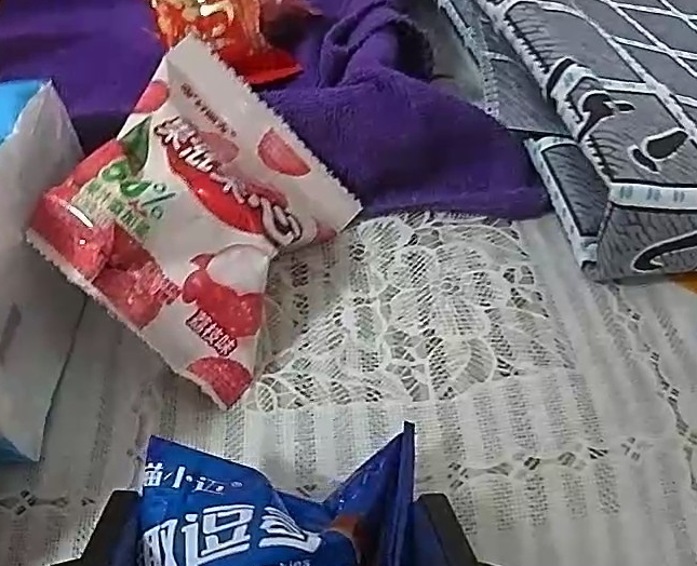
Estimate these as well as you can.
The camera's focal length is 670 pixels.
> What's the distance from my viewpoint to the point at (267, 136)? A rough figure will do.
~17 centimetres
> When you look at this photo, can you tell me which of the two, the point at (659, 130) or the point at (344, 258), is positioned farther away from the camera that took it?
The point at (344, 258)
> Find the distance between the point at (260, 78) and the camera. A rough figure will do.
~24 centimetres
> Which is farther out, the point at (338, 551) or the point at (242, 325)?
The point at (242, 325)
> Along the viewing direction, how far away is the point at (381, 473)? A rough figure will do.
~11 centimetres
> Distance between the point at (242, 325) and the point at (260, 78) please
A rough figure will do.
~12 centimetres
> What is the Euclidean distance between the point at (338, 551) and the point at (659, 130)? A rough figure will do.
~13 centimetres
